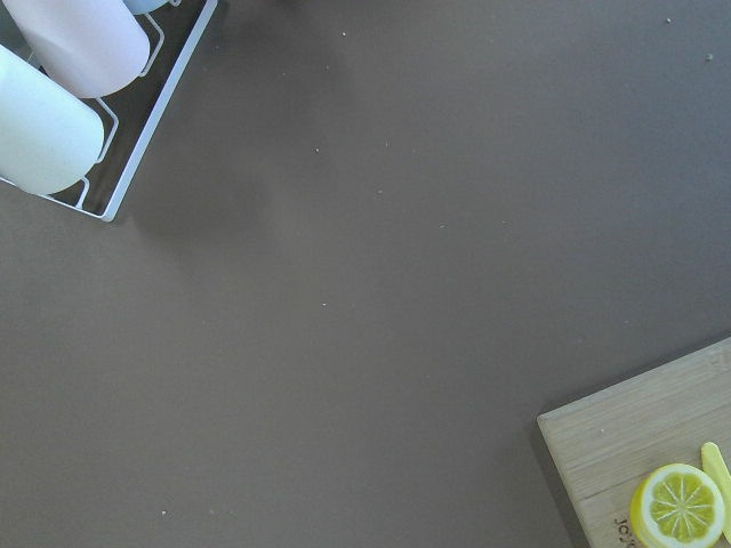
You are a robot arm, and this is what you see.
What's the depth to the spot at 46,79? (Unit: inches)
about 13.4 in

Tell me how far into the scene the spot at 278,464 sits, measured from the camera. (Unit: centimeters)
about 41.4 cm

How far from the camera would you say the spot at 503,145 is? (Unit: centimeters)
about 45.2 cm

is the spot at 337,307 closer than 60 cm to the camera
yep

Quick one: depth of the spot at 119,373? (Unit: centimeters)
about 43.1 cm

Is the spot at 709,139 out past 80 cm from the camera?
nope

